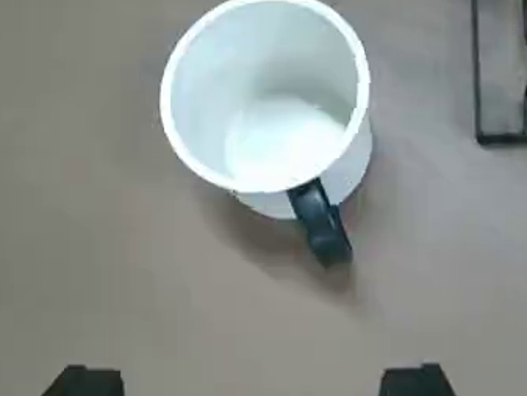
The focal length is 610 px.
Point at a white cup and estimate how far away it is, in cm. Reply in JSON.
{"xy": [266, 77], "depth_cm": 33.2}
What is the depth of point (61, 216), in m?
0.364
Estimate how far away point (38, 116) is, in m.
0.385
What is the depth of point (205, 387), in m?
0.323
